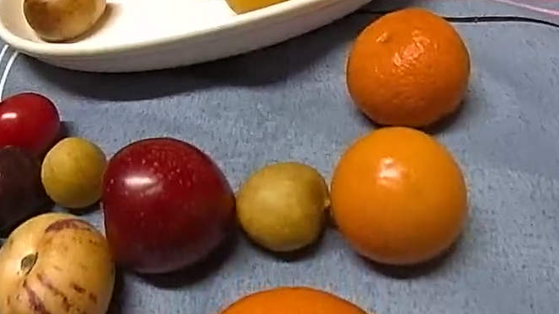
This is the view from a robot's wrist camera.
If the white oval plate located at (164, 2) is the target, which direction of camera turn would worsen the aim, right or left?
Right.
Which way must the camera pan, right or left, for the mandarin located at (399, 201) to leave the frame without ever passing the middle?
Left.
